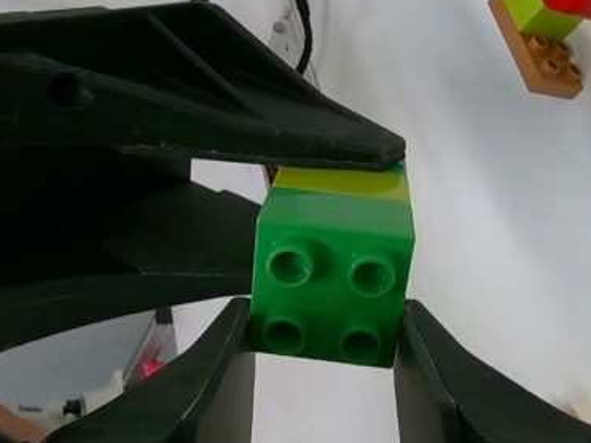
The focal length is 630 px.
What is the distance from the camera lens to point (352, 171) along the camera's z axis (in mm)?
156

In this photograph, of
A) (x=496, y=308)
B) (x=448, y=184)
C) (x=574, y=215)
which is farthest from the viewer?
(x=448, y=184)

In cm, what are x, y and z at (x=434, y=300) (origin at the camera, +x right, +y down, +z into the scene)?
(9.3, 5.3, 41.5)

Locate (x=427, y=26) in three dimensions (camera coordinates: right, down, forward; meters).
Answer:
(0.092, -0.136, 0.431)

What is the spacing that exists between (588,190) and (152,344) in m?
0.812

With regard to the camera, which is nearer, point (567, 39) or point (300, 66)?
point (567, 39)

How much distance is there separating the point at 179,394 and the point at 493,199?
0.311m

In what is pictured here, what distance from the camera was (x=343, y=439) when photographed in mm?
505

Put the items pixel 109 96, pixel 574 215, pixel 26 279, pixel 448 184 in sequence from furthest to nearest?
1. pixel 448 184
2. pixel 574 215
3. pixel 26 279
4. pixel 109 96

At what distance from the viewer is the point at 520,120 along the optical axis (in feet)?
1.150

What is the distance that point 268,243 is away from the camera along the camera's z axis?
0.125 meters

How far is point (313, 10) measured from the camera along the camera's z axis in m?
0.591

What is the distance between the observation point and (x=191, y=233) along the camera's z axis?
0.188 m

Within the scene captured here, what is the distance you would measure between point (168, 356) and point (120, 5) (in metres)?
0.518

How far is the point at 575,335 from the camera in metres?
0.311

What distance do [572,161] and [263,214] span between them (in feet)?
0.801

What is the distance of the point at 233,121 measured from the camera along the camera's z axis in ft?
0.493

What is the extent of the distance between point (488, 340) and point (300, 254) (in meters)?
0.279

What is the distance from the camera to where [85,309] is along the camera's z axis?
171mm

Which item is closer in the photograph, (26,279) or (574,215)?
(26,279)

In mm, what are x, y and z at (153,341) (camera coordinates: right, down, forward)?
(-220, 187, 993)

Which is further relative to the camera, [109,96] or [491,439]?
[109,96]
